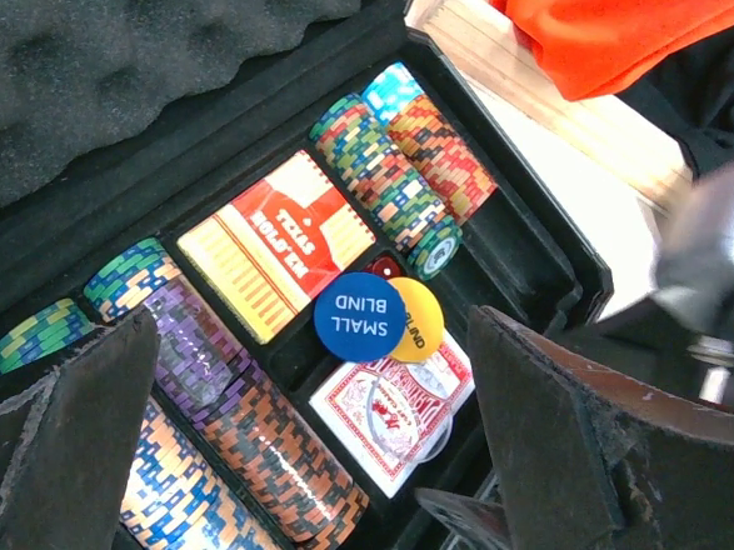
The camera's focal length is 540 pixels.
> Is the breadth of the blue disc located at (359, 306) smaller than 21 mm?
no
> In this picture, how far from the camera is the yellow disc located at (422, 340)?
roughly 296 mm
